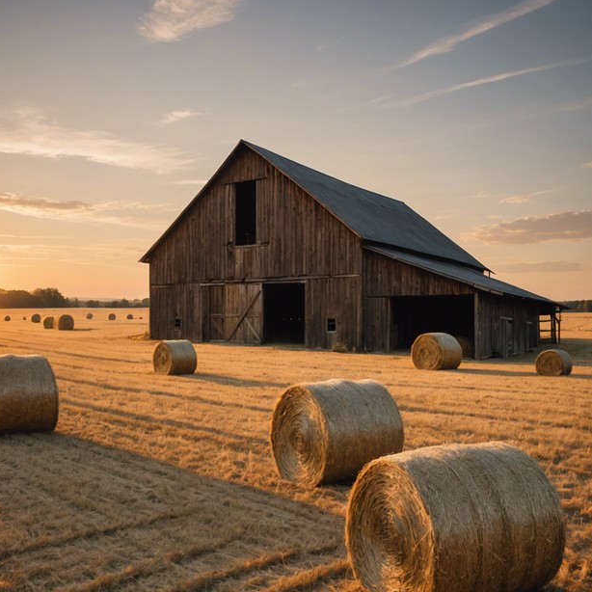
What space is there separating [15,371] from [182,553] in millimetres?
5964

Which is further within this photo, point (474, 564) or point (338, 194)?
point (338, 194)

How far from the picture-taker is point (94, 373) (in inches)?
656

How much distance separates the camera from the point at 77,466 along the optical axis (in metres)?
7.33

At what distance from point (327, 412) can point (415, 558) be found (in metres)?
3.13

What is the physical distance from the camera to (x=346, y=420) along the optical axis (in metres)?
7.09

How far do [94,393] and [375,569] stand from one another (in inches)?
400

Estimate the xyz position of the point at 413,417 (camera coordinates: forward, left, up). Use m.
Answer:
(10.27, -2.06, -2.15)

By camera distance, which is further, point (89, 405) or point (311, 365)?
point (311, 365)

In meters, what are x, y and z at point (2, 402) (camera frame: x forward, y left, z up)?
(8.97, 4.63, -1.68)

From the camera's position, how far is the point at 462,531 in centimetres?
392

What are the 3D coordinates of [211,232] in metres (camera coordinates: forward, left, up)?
(29.90, 4.33, 3.22)

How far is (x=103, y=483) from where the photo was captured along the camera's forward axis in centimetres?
661

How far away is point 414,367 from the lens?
19365 millimetres

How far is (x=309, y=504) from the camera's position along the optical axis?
6.19 metres

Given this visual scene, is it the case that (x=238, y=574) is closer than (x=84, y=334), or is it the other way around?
(x=238, y=574)

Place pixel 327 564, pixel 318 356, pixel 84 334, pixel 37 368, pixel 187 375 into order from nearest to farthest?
pixel 327 564
pixel 37 368
pixel 187 375
pixel 318 356
pixel 84 334

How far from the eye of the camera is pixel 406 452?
14.8 feet

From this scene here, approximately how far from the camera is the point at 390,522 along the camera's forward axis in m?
4.28

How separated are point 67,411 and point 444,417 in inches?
277

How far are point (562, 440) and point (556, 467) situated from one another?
152 centimetres

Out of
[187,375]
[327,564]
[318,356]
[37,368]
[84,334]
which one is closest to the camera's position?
[327,564]

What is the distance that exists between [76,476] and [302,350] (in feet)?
63.0
